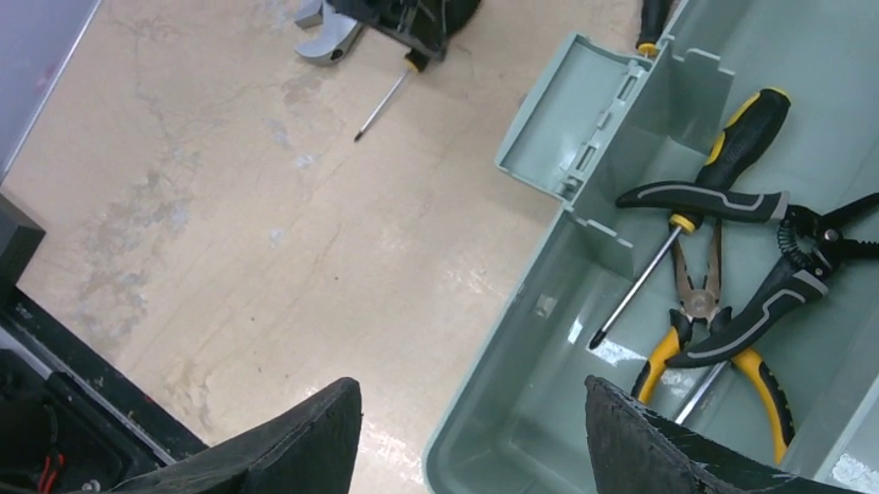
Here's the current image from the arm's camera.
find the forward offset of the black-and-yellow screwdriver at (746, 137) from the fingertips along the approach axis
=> 8.4 inches
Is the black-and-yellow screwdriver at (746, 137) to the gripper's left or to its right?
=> Right
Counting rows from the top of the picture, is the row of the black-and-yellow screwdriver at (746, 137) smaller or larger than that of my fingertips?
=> Smaller
